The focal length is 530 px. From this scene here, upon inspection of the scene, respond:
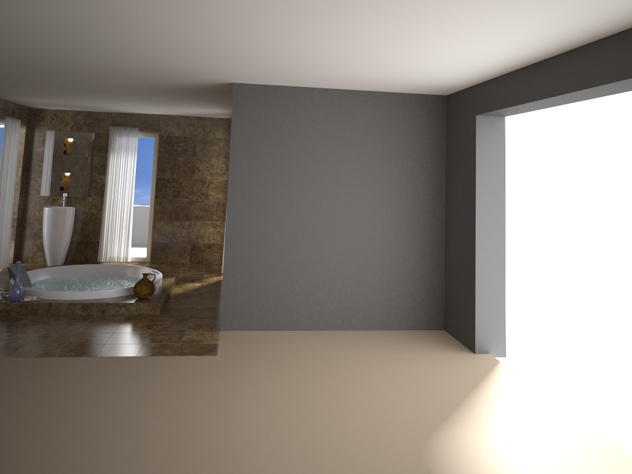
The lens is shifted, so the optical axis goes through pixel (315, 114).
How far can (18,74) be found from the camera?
5.55 m

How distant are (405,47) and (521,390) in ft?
9.04

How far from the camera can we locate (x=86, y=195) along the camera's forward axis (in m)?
8.84

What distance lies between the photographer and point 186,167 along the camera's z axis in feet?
30.0

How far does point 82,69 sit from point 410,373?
402 cm

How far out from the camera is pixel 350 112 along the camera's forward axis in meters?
5.72

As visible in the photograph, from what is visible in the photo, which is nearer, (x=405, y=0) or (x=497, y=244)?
(x=405, y=0)

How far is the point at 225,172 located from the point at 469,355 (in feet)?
17.7

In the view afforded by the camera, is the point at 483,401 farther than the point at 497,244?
No

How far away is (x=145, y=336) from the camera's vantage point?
5.03 m

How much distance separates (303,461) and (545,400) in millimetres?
1996

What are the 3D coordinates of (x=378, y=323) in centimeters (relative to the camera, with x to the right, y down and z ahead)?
(64, 217, 552)

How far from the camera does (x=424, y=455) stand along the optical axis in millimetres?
3058

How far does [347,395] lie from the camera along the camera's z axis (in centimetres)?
386

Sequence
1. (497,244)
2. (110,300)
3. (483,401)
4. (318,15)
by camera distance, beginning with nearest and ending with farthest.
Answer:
(318,15)
(483,401)
(497,244)
(110,300)

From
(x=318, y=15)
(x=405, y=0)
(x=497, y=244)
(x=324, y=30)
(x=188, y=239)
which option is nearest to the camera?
(x=405, y=0)

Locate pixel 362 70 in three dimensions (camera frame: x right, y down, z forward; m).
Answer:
(0.41, -0.39, 4.66)

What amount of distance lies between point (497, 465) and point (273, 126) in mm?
3500

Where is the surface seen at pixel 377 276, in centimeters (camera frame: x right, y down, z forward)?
(64, 170, 557)

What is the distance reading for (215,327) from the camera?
541cm

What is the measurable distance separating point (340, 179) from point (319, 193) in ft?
0.89

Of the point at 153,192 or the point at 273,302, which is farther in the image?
the point at 153,192

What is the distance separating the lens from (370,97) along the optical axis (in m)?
5.77
